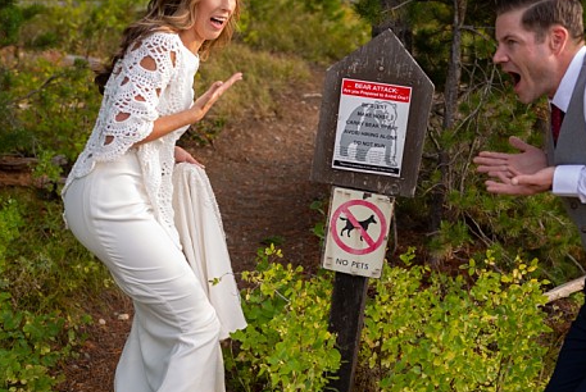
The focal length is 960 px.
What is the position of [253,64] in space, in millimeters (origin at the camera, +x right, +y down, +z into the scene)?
(-382, -1279, 9567)

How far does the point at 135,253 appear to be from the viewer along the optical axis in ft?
11.0

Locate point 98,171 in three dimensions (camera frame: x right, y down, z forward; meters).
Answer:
(-0.67, -0.08, 3.39)

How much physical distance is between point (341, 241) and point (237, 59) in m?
6.29

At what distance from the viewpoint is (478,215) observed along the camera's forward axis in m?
5.29

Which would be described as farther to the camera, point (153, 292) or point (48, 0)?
point (48, 0)

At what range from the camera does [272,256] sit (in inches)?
218

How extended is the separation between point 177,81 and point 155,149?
259 mm

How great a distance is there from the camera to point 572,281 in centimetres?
462

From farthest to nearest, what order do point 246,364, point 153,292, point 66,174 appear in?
1. point 66,174
2. point 246,364
3. point 153,292

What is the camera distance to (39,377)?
12.5ft

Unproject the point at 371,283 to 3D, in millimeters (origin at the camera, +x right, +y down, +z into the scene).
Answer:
(358, 402, 4363)

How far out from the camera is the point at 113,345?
16.0 ft

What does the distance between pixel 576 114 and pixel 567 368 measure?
83cm

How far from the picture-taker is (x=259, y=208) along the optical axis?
6.43m

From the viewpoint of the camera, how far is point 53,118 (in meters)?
6.43

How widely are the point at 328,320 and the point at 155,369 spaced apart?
0.69m

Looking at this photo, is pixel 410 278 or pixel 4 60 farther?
pixel 4 60

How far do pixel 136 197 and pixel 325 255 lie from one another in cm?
72

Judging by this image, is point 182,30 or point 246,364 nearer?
point 182,30

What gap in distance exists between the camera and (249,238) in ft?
19.5

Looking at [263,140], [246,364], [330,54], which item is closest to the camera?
[246,364]

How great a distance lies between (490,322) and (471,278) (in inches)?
68.0
